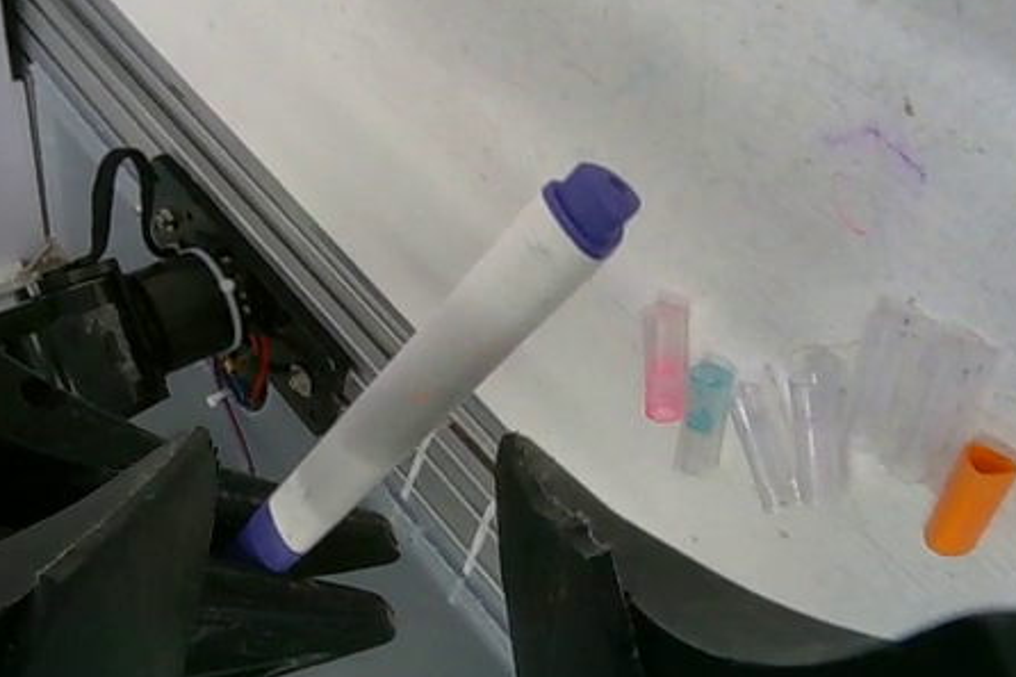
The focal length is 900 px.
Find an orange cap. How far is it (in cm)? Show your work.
Location: (980, 479)
Edge pixels: (943, 555), (997, 447)
Apparent size = sqrt((997 - 943)^2 + (555 - 447)^2) = 121 px
True size: about 3.2 cm
Depth = focal length * true size / apparent size = 900 * 3.2 / 121 = 23.8 cm
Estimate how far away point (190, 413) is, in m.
0.70
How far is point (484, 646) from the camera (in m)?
0.47
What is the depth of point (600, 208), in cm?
11.0
